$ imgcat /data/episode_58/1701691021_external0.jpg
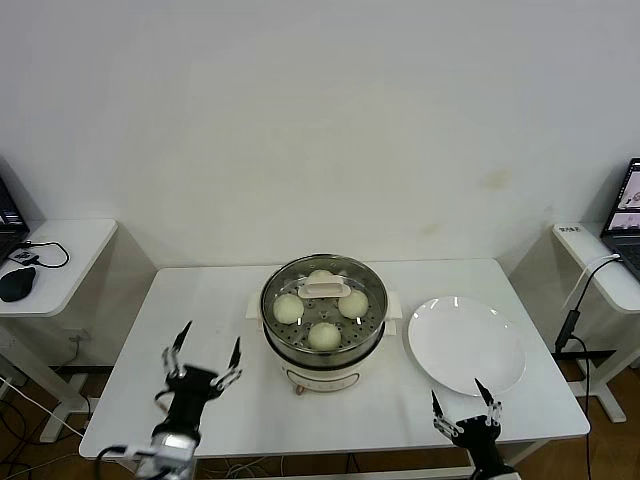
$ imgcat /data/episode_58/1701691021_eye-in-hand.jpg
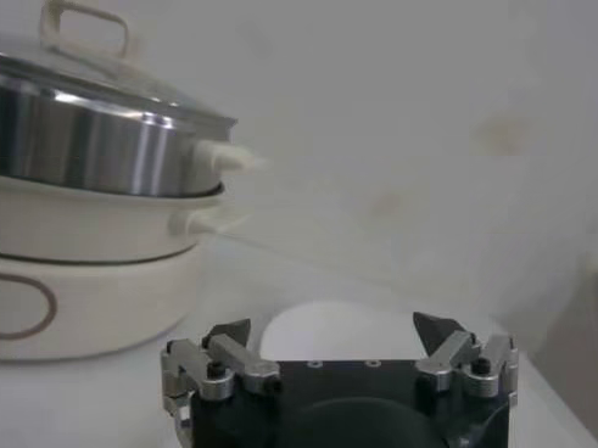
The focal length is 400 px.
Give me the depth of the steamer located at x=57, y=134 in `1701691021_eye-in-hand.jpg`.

26.5cm

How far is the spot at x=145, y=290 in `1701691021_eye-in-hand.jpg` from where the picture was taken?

34.4cm

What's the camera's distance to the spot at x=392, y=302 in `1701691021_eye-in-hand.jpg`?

65.8cm

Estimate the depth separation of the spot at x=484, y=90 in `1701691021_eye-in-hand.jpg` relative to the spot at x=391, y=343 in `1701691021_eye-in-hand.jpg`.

15.4cm

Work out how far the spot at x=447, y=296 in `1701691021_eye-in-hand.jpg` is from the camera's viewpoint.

72.4cm

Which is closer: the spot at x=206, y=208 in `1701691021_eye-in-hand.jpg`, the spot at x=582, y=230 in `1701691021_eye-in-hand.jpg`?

The spot at x=206, y=208 in `1701691021_eye-in-hand.jpg`

